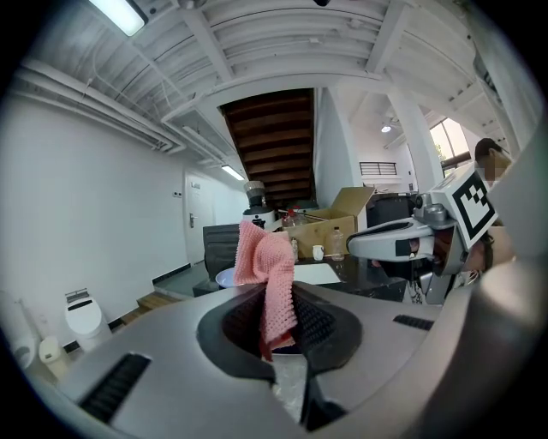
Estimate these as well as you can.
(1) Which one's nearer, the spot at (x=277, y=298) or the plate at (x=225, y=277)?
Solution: The spot at (x=277, y=298)
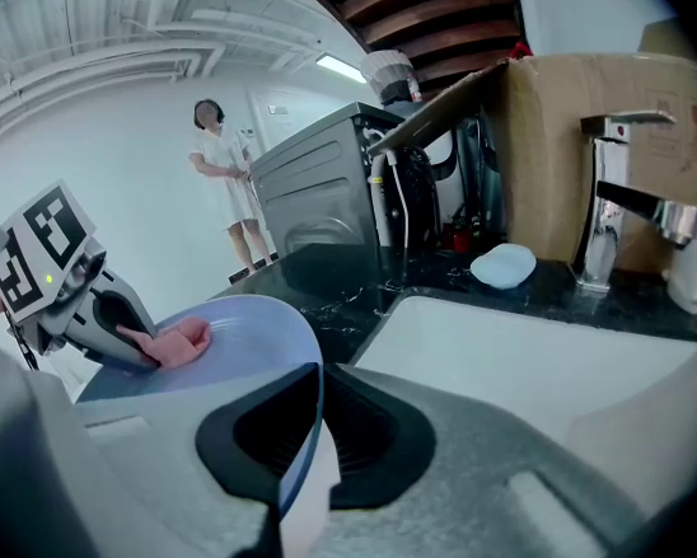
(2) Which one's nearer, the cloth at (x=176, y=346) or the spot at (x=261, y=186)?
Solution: The cloth at (x=176, y=346)
